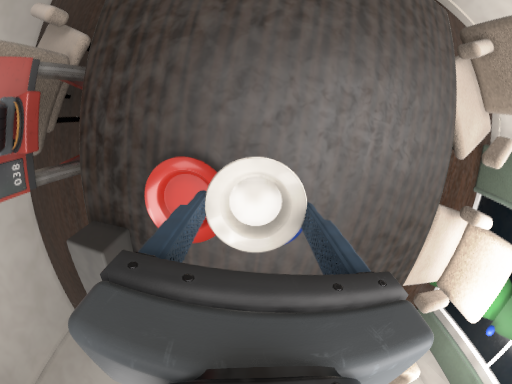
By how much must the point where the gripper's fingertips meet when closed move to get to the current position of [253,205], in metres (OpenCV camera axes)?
(-0.002, -0.002, 0.001)

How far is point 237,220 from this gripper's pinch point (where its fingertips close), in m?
0.025

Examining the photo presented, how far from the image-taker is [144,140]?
384 mm

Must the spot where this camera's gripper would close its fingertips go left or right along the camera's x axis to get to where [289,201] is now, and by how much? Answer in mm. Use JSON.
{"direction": "right", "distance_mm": 34}

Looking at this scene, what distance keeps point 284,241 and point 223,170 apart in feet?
0.312

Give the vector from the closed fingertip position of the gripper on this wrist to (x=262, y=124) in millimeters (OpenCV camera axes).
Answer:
(14, -151, 175)

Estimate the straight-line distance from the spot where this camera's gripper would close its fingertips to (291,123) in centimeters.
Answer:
24.5

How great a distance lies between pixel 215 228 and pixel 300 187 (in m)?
0.093

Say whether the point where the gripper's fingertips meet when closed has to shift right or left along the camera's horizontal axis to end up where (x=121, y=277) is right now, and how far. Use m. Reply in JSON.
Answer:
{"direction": "left", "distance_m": 0.049}

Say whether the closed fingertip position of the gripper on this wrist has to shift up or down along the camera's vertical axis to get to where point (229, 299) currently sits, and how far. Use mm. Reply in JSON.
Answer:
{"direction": "down", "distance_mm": 20}

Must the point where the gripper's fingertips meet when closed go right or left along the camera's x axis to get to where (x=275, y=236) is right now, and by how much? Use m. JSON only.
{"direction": "right", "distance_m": 0.021}

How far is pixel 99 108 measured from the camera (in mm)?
353

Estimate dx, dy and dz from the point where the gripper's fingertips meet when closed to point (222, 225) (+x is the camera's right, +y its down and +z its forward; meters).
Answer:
(-0.033, 0.018, -0.009)

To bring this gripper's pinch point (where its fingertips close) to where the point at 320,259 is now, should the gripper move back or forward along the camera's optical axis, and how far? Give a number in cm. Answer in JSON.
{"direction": "back", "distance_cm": 7.1}

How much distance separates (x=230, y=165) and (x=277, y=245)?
9.5 cm

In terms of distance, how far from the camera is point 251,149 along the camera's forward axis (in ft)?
1.304

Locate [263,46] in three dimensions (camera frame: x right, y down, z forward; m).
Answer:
(0.015, -0.298, 0.332)

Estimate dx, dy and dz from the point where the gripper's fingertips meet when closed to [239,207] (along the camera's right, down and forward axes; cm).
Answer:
(-1.6, 0.1, 0.2)

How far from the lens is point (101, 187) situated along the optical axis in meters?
0.414

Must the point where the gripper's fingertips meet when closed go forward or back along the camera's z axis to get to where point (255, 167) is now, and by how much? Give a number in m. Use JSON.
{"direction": "back", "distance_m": 0.027}
